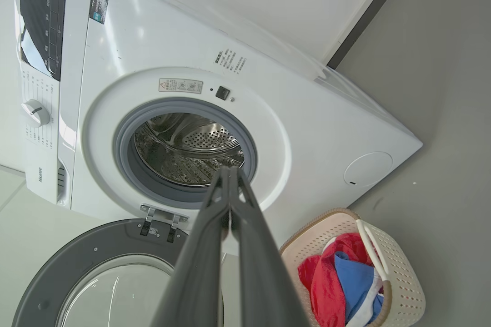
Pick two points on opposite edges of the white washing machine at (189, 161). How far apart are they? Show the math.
Actual size ~ 91.2 cm
Edges: (25, 161), (403, 161)
Size in pixels = 403 - 25 = 378 px
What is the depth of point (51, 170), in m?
0.55
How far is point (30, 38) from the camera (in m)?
0.37
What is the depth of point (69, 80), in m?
0.41
